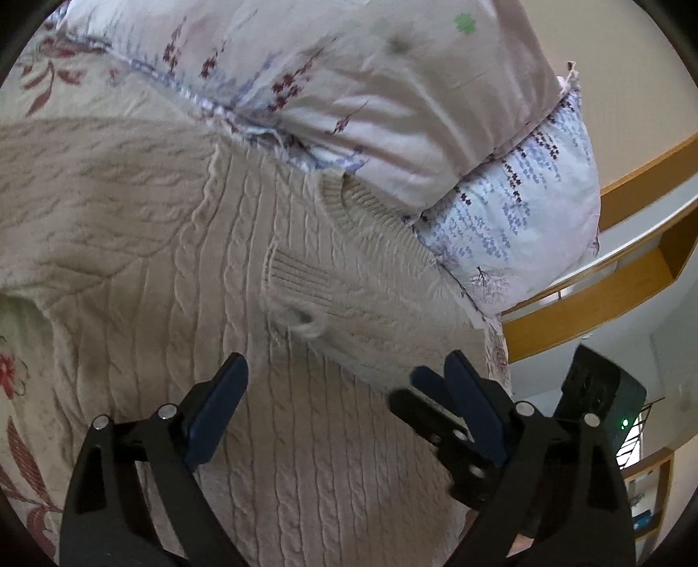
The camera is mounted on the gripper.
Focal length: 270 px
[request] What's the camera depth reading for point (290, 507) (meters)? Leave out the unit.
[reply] 0.093
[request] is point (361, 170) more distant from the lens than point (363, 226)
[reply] nope
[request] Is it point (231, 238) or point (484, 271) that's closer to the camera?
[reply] point (231, 238)
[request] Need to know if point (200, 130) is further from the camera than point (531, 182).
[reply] nope
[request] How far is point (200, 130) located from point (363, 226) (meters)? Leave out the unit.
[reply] 0.168
